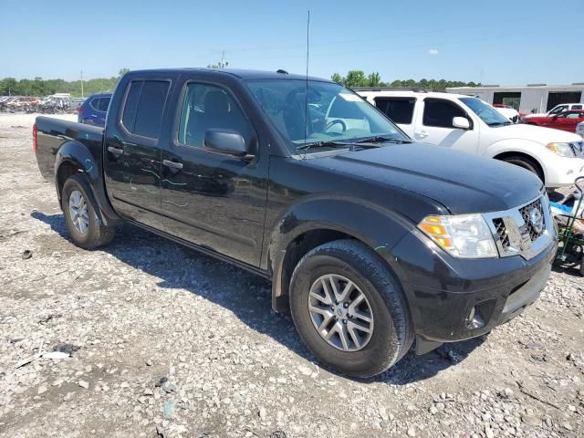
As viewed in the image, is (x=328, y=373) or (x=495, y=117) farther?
(x=495, y=117)

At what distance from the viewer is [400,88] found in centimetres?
894

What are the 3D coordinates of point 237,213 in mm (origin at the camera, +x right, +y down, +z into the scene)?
(-395, -37, 3295)

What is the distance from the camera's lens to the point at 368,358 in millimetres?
2715

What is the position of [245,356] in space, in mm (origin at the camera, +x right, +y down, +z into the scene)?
(-323, 943, 3109)

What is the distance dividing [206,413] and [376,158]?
6.28 feet

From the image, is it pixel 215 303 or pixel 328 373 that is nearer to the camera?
pixel 328 373

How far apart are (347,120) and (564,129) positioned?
18082 mm

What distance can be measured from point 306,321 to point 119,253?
9.53ft

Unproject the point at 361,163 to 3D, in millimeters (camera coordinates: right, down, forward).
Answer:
(450, -356, 2922)

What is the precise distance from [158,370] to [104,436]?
593 millimetres

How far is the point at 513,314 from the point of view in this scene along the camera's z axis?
2650 millimetres

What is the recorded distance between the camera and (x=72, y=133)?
4.87 metres

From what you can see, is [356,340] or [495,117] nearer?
[356,340]

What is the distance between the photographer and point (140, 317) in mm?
3639

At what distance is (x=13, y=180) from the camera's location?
927cm

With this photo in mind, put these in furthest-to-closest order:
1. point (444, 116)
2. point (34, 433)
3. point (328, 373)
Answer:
point (444, 116) > point (328, 373) > point (34, 433)

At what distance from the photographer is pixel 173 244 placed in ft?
17.6

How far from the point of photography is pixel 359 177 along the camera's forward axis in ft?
8.87

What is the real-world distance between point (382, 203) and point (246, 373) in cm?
140

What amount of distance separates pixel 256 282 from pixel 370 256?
75.2 inches

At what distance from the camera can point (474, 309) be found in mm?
2449

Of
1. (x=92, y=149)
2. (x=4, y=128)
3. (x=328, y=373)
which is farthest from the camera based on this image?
(x=4, y=128)
